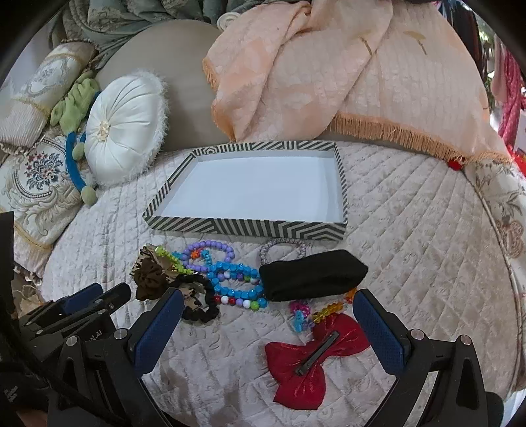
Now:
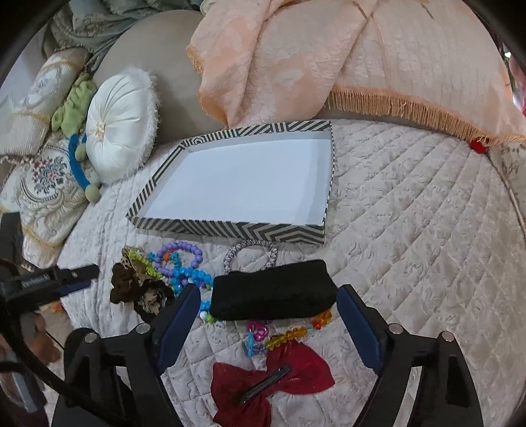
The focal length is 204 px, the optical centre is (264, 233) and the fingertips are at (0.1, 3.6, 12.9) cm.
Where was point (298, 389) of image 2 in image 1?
[346, 351]
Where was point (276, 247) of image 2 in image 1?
[304, 243]
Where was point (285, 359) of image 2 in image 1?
[332, 328]
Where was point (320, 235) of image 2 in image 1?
[342, 232]
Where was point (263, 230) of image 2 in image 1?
[296, 228]
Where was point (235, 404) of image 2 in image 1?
[296, 375]
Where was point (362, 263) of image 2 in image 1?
[373, 254]
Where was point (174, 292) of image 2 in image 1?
[213, 285]
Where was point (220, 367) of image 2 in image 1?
[274, 346]
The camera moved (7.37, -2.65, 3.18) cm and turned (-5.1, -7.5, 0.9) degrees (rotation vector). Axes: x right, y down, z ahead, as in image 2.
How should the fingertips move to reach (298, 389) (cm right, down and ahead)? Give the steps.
In image 1: (346, 351)
Lens distortion: too large to triangulate
Depth by eye ≈ 12.3 cm
Right of the camera ≈ 2.6 cm
Down from the camera ≈ 12.2 cm
From the fingertips = (right, down, depth) - fingertips = (2.6, 12.2, 12.3) - (0.1, 3.6, 12.9) = (2.5, 8.6, -0.6) cm
Between the fingers? no
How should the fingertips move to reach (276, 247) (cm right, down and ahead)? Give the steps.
In image 1: (304, 243)
Lens distortion: small
Without the rotation = (304, 243) rotated by (5.1, 7.5, -0.9) degrees = (333, 224)
Disparity in x = 333 - 276 = 57 px
Pixels from centre = 333 - 264 = 69 px
Depth = (focal length · move right - pixels from centre · move ahead) / disparity = (204 · 7.37 - 69 · 3.18) / 57 = (1503.48 - 219.42) / 57 = 1284.06 / 57 = 22.5 cm
Right of the camera = (x - centre x) · depth / focal length = (276 - 264) · 22.5 / 204 = 1.3 cm
Down from the camera = (y - centre y) · depth / focal length = (247 - 233) · 22.5 / 204 = 1.5 cm
From the fingertips = (right, down, depth) - fingertips = (1.3, 1.5, 22.5) - (0.1, 3.6, 12.9) = (1.2, -2.1, 9.6) cm
Between the fingers? no
